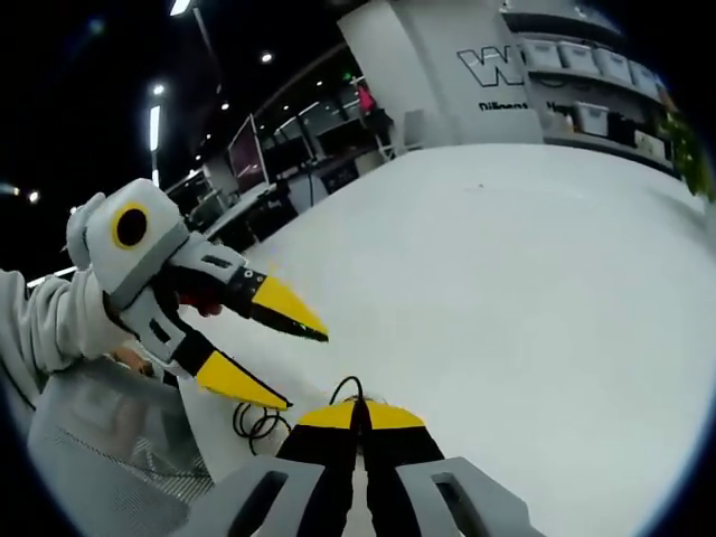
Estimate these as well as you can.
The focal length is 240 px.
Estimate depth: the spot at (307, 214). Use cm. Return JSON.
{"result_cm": 63.8}
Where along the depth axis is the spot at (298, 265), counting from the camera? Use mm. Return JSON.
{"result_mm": 384}
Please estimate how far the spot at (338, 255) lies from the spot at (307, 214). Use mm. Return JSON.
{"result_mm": 340}
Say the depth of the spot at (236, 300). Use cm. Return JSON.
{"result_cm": 12.5}
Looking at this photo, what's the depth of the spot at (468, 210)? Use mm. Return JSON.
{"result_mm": 333}
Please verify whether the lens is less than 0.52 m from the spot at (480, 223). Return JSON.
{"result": true}
